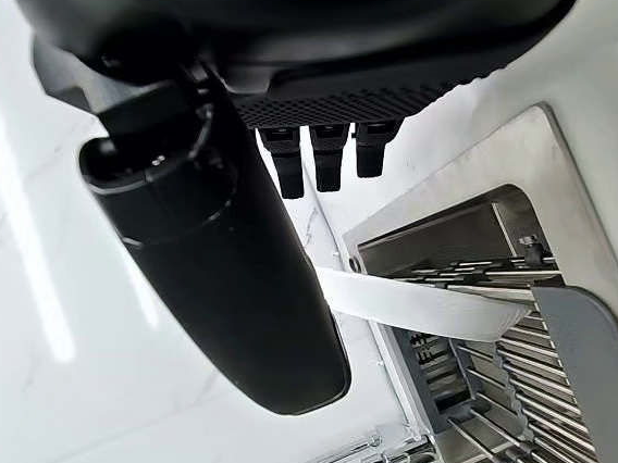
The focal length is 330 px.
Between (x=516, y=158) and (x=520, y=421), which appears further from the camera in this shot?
(x=520, y=421)

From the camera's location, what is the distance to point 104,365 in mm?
535

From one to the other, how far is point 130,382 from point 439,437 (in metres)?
0.478

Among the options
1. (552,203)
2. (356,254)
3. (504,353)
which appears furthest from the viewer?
(356,254)

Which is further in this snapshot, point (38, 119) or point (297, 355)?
point (38, 119)

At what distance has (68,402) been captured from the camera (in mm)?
523

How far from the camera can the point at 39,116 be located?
1.932 ft

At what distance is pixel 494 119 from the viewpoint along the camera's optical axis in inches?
5.23

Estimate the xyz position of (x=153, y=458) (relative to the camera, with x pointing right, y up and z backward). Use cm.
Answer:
(-25.4, -37.0, -52.0)

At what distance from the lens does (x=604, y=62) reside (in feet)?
0.284

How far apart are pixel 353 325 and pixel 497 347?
271mm

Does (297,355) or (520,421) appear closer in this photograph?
(297,355)

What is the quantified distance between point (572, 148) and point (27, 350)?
73.4 centimetres

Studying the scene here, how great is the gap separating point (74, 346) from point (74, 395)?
79mm

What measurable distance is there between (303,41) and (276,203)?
28mm

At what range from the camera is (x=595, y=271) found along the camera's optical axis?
11.3 cm

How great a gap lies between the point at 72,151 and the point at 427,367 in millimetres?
679

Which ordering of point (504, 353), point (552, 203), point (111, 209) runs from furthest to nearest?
point (504, 353) > point (552, 203) > point (111, 209)

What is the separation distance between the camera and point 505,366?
0.324 m

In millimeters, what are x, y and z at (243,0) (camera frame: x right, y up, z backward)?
(-9, 30, -43)

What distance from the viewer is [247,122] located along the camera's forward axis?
87mm

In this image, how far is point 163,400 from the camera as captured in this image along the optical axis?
1.751 feet

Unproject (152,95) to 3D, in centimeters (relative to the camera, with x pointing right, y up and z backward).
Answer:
(-2.3, 2.0, -4.8)
